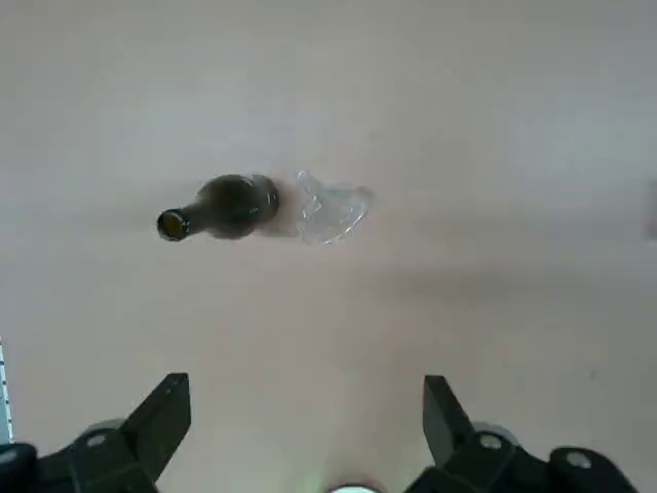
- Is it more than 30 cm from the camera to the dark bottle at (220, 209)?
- yes
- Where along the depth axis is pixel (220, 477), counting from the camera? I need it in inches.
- 29.3 in
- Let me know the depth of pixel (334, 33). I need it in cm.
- 58.0 cm
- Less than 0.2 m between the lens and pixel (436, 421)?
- yes
